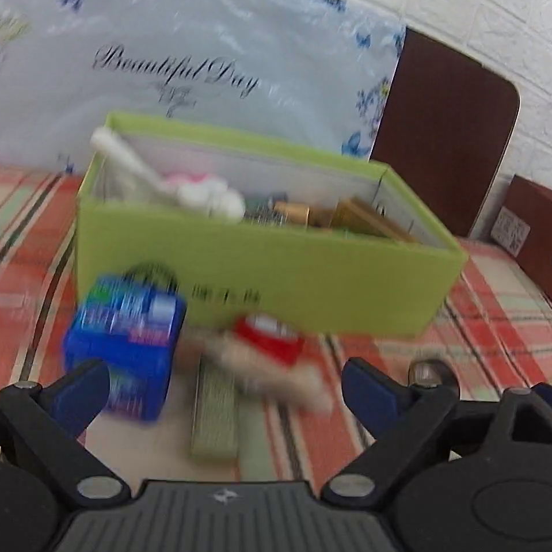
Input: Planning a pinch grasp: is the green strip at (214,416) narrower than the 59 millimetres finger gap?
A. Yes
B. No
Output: A
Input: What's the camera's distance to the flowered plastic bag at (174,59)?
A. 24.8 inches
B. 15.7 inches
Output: B
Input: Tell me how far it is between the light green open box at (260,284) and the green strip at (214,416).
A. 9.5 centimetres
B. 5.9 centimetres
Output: A
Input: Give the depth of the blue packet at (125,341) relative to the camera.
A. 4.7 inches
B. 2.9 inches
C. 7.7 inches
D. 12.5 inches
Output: C
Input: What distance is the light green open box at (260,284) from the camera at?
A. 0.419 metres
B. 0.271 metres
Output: B
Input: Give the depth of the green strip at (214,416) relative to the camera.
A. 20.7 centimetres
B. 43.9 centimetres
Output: A
